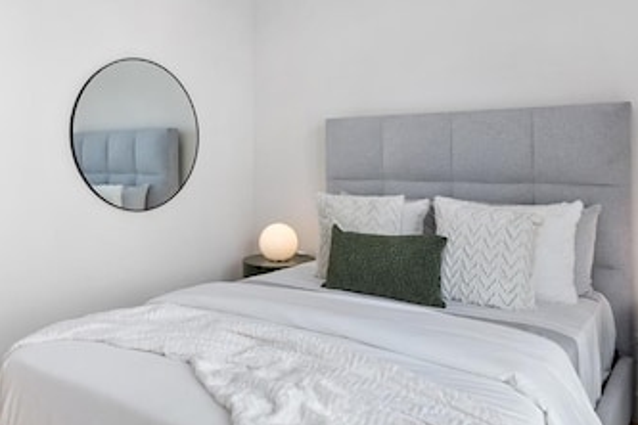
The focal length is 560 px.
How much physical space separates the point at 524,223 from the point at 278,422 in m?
1.59

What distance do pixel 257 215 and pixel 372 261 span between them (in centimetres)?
174

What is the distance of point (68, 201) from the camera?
2.99 meters

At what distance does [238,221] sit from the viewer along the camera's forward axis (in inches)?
162

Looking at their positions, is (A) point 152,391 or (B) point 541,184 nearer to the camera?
(A) point 152,391

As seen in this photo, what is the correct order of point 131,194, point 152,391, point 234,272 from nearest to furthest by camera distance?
point 152,391
point 131,194
point 234,272

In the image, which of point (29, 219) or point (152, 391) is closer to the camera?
point (152, 391)

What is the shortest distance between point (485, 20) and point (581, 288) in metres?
1.49

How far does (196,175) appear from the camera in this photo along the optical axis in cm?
377

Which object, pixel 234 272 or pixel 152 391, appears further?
pixel 234 272

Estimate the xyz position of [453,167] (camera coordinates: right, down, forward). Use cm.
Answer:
(73, -26, 317)

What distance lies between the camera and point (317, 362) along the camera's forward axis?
179 cm

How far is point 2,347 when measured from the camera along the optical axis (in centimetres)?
278

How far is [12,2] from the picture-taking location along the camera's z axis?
2.63 metres

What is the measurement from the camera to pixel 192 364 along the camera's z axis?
1.77 m

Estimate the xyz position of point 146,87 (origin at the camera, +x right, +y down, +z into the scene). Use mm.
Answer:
(-1059, -772, 3328)

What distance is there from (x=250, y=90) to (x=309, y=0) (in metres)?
0.79

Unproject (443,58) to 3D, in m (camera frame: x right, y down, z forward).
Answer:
(0.72, -0.91, 3.26)

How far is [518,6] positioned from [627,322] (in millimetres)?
1661

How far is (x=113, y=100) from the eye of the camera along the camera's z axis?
10.3ft

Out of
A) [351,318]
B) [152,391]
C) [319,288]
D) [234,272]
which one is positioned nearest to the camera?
[152,391]

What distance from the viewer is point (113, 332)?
205 centimetres

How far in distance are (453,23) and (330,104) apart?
960 mm
